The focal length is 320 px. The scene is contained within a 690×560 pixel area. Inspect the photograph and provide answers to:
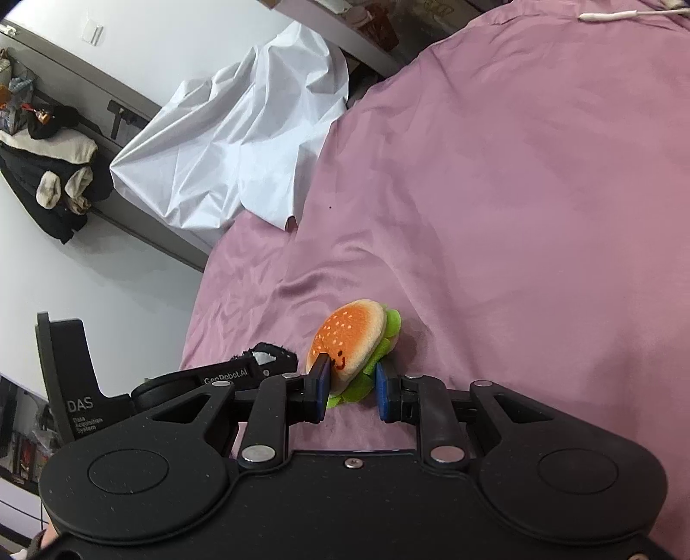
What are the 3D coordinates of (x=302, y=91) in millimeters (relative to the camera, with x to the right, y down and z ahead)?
(-92, -345, 498)

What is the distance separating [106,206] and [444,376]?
5.485 feet

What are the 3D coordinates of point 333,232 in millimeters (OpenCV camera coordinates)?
(-19, -48, 295)

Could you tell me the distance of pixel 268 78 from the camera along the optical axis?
0.49 metres

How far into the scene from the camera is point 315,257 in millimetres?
296

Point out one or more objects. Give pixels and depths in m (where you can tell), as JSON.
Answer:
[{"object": "plush burger", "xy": [352, 334], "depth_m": 0.137}, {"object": "black toy", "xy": [270, 351]}, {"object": "white cable", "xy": [625, 15]}]

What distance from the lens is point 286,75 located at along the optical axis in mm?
483

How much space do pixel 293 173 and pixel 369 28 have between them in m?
0.37

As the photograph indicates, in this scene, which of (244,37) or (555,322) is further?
(244,37)

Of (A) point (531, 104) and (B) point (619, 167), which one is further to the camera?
(A) point (531, 104)

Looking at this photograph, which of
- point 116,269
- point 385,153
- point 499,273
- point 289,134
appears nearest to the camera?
point 499,273

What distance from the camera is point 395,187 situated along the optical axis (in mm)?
240

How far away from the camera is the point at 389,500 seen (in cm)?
4.5

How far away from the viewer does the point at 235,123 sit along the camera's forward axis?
2.067ft

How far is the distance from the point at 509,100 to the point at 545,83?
3.4cm

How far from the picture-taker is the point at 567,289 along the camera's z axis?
118 millimetres

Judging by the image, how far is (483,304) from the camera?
147 mm

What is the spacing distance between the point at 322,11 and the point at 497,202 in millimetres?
412
